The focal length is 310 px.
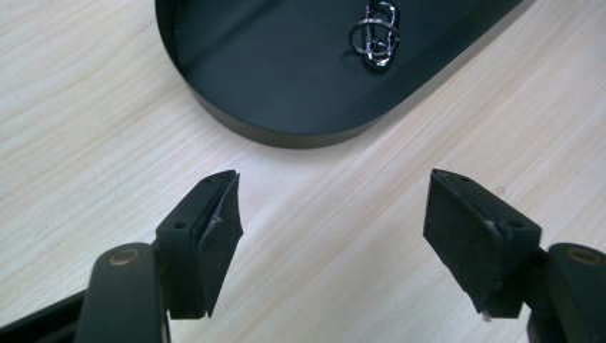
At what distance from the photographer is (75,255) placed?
161mm

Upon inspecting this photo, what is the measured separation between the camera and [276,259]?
0.171 m

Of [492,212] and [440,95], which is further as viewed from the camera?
[440,95]

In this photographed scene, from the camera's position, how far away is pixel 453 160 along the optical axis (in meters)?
0.191

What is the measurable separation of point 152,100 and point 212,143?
4.3 centimetres

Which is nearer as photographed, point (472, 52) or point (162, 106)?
point (162, 106)

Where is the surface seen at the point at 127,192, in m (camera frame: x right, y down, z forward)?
(-0.096, 0.011, 0.169)

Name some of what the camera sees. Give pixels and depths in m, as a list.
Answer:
- clip [375, 36]: 0.198 m
- tray [272, 70]: 0.189 m

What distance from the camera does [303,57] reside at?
192mm

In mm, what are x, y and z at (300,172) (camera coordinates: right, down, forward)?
(-1, 0, 180)

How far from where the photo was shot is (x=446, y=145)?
7.58 inches

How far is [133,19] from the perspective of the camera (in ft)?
0.611

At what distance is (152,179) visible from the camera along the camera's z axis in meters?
0.171

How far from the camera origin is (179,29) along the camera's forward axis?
0.187 m

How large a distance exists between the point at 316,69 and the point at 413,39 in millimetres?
69

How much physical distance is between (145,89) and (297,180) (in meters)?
0.104

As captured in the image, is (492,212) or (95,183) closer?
(492,212)

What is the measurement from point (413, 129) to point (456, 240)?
0.391ft
